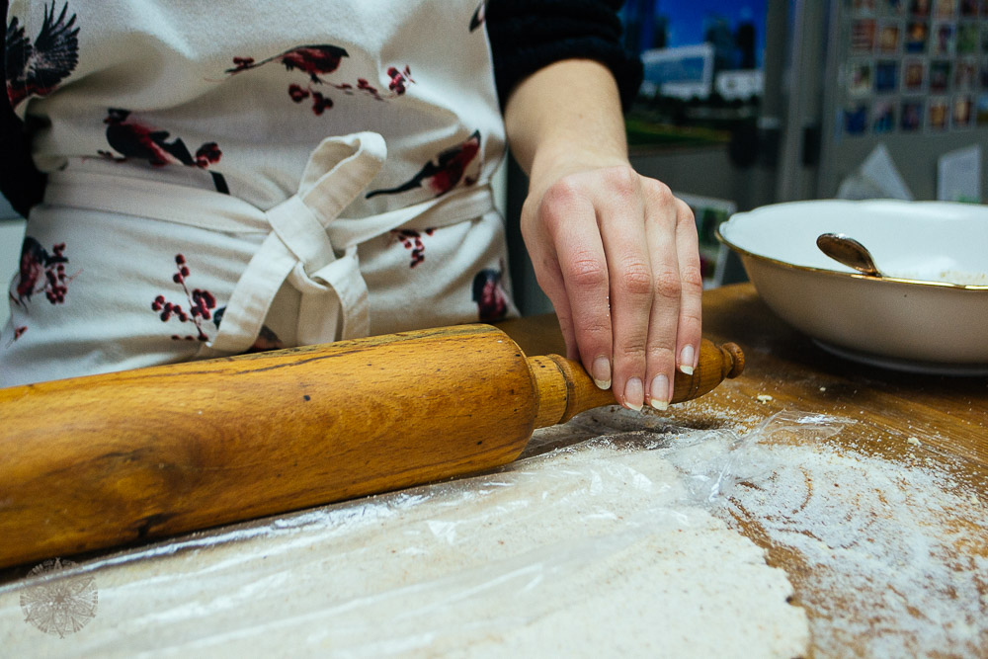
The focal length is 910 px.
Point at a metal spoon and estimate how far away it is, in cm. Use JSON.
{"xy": [848, 253], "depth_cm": 68.8}
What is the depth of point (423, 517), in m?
0.536
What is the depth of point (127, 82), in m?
0.685
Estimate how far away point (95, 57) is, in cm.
65.8
